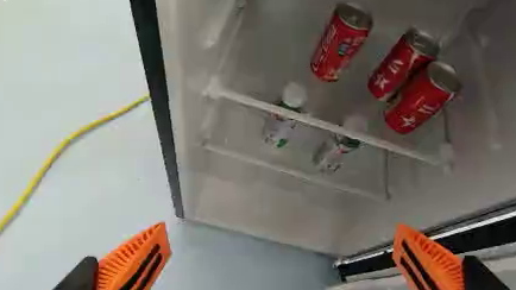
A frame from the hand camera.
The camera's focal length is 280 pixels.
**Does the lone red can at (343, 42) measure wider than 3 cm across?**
yes

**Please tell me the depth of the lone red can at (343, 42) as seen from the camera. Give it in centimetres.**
Roughly 39.2 cm from the viewpoint.

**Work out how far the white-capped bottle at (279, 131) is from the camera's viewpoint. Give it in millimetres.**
About 543 mm from the camera.

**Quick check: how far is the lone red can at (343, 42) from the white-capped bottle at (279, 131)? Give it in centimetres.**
Roughly 20.3 cm.

